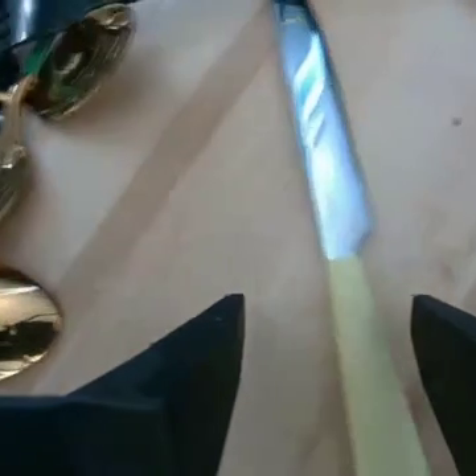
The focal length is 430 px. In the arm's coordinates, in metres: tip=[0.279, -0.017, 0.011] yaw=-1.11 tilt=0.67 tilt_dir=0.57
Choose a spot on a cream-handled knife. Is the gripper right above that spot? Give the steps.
Cream-handled knife: pixel (335, 251)
Going straight down, the gripper lands at: (318, 324)
Gap right in the picture: about 0.006 m
Gap up in the picture: about 0.021 m
Picture right, in the arm's axes = (cos(yaw), sin(yaw)) = (cos(-1.11), sin(-1.11)) = (0.445, -0.896)
Picture up, in the arm's axes = (-sin(yaw), cos(yaw)) = (0.896, 0.445)
Move = gap right * picture right + gap up * picture up = 0.006 * (0.445, -0.896) + 0.021 * (0.896, 0.445) = (0.021, 0.004) m
Target = tip + move = (0.279, -0.017) + (0.021, 0.004) = (0.300, -0.013) m
Distance to move = sqrt(0.021^2 + 0.004^2) = 0.021 m
Lined up (within 0.02 m)? 0.021 >= 0.02, so no
